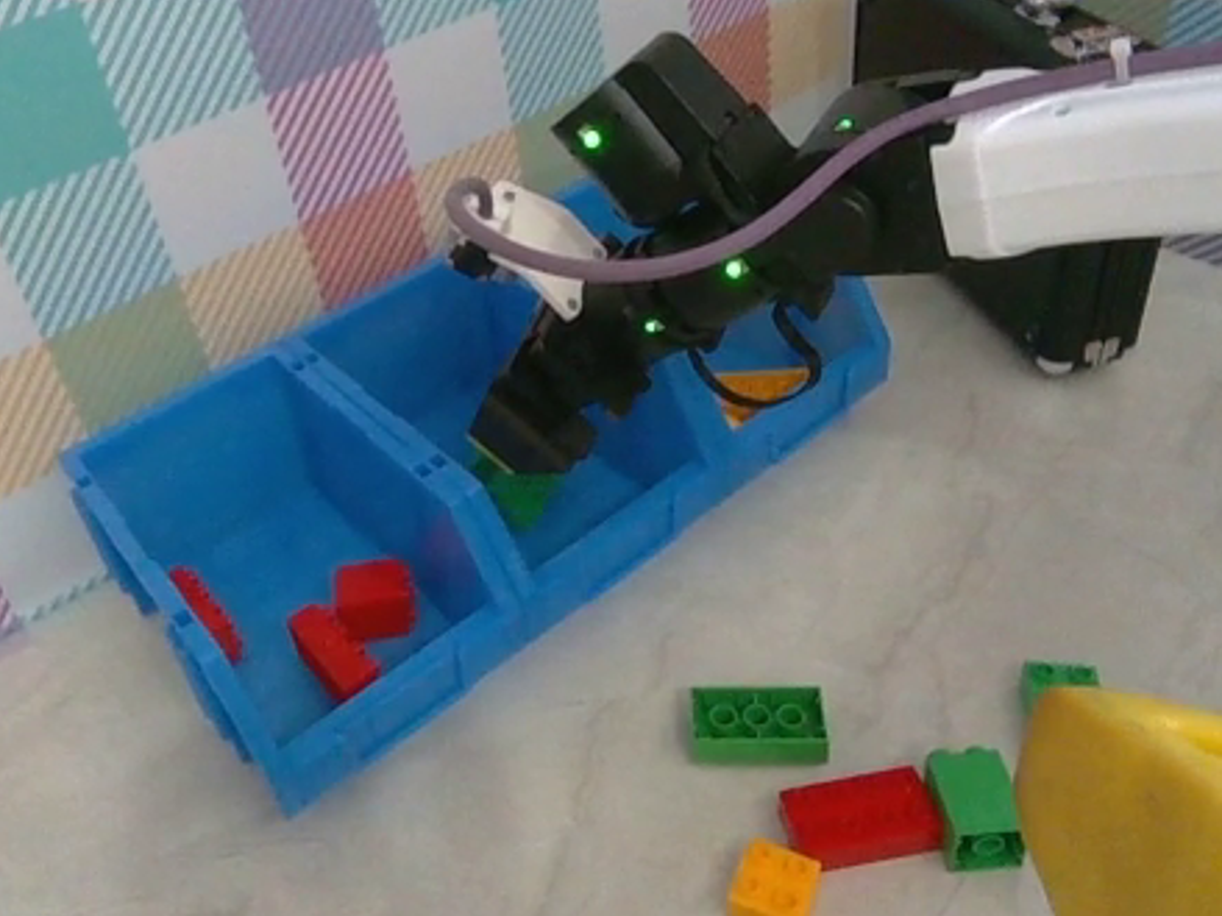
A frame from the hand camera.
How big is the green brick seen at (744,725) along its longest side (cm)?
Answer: 6.4 centimetres, roughly.
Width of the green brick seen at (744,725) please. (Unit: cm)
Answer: Maybe 3.5 centimetres.
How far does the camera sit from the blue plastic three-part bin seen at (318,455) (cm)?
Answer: I'd say 69.6 centimetres.
